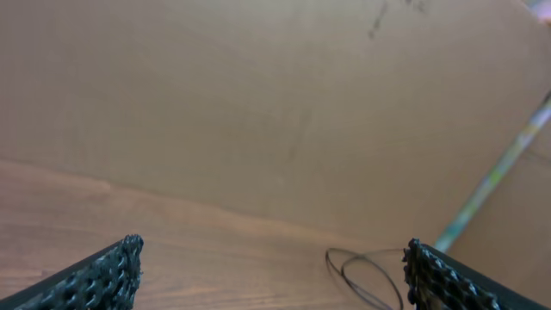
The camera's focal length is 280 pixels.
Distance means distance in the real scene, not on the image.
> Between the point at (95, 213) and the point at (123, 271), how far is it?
51.3 cm
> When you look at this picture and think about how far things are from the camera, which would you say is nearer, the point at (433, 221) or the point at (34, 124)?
The point at (34, 124)
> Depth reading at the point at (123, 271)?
8.6 cm
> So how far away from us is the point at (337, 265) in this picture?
67.7 cm
